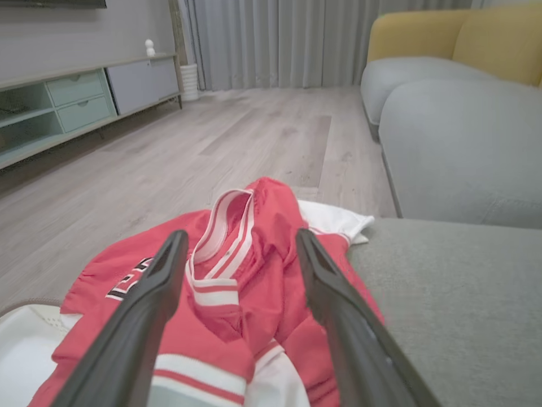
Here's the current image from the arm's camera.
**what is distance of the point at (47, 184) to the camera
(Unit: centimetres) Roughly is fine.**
135cm, roughly.

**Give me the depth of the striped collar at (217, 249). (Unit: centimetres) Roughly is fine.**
Estimated at 26cm.

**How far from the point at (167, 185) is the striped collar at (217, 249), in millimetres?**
My estimate is 1136mm.

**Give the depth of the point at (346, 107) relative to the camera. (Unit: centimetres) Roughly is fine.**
245cm from the camera.

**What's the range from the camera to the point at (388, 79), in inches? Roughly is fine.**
62in or so.

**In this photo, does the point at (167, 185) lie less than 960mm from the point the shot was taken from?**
no

